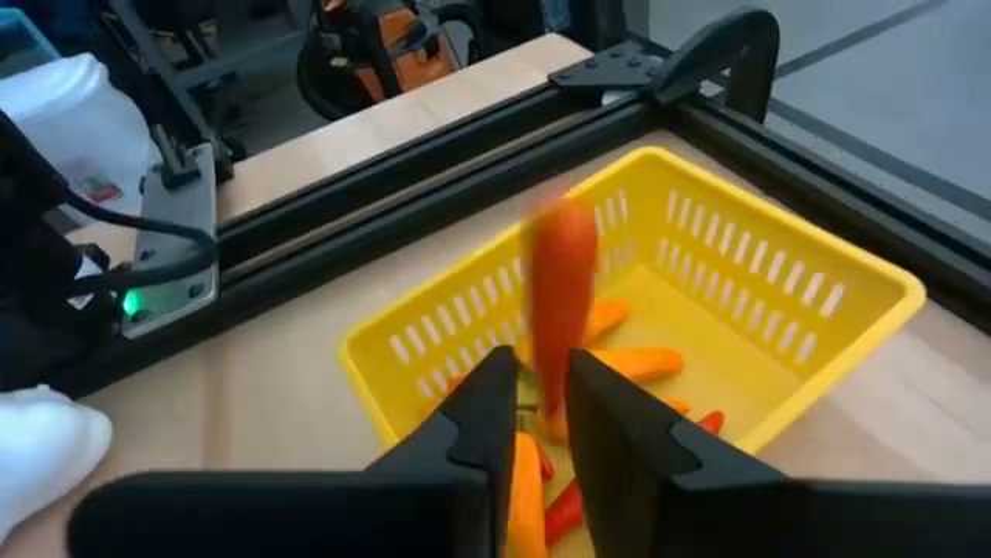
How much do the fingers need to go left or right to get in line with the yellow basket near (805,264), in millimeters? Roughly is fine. right: 95
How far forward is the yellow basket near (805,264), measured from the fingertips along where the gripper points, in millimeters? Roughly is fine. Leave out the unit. 67
